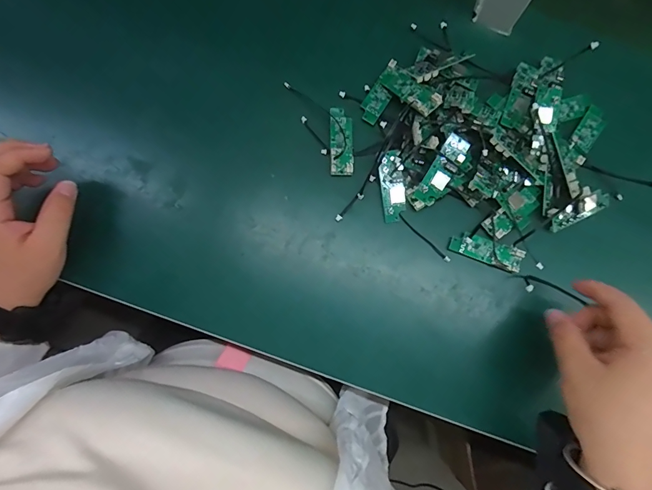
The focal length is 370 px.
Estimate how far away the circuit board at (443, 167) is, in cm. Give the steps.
Edges: (464, 139), (416, 210)
True size ≈ 8.4 cm
Size in pixels = √((464 − 416)² + (210 − 139)²) = 86 px
Distance = focal length × true size ÷ size in pixels = 370 × 8.4 ÷ 86 = 36.1 cm
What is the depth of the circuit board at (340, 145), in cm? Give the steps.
Edges: (339, 107), (341, 176)
True size ≈ 7.0 cm
Size in pixels = √((341 − 339)² + (176 − 107)²) = 69 px
Distance = focal length × true size ÷ size in pixels = 370 × 7.0 ÷ 69 = 37.5 cm
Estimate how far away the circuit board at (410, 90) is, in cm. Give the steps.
Edges: (383, 71), (437, 107)
True size ≈ 6.5 cm
Size in pixels = √((437 − 383)² + (107 − 71)²) = 65 px
Distance = focal length × true size ÷ size in pixels = 370 × 6.5 ÷ 65 = 37.0 cm
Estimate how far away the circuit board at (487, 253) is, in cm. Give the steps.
Edges: (450, 238), (520, 262)
True size ≈ 7.3 cm
Size in pixels = √((520 − 450)² + (262 − 238)²) = 74 px
Distance = focal length × true size ÷ size in pixels = 370 × 7.3 ÷ 74 = 36.5 cm
